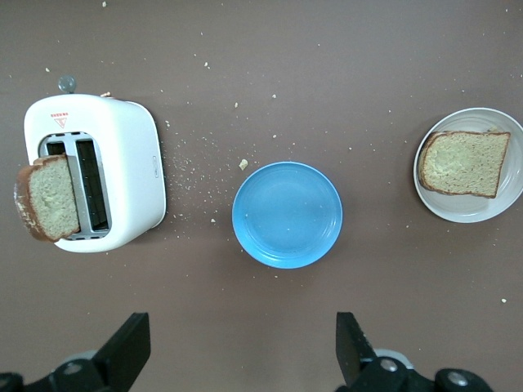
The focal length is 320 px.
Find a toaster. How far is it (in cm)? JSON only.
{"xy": [106, 136], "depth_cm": 42.2}
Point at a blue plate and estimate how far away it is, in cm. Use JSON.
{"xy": [288, 212], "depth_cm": 58.8}
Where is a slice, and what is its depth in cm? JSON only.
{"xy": [44, 195], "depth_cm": 39.1}
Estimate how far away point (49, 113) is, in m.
0.416
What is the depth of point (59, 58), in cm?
56.0
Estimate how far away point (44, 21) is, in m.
0.550
